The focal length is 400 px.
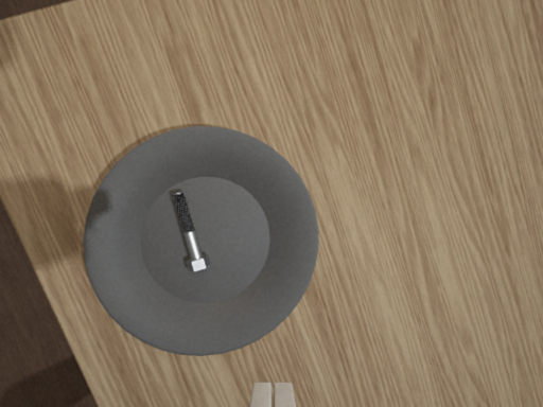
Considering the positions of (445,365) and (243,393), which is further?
(445,365)

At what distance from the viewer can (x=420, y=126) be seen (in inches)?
16.87

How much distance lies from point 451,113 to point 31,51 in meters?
0.41

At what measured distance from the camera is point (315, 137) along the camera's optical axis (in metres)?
0.41

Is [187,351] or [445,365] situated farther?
[445,365]

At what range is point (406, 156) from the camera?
428 mm

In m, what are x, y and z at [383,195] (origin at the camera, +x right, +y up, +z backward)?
(0.119, 0.008, -0.426)

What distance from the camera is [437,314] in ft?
1.48

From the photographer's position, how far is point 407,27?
41.6cm

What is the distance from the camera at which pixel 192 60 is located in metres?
0.38

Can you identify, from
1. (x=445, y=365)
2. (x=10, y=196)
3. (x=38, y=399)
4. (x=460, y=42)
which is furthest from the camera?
(x=38, y=399)

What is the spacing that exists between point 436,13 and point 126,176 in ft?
1.17

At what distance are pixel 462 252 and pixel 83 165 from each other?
40.5cm

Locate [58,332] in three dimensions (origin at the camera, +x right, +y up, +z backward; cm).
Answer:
(-59.7, -36.2, -112.8)

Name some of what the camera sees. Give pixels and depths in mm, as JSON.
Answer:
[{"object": "plate", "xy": [231, 227], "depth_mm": 391}, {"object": "bolt", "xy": [190, 235], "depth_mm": 368}]

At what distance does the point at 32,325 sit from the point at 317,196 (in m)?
1.05

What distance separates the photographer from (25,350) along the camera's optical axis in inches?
43.85

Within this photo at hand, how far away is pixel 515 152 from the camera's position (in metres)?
0.46
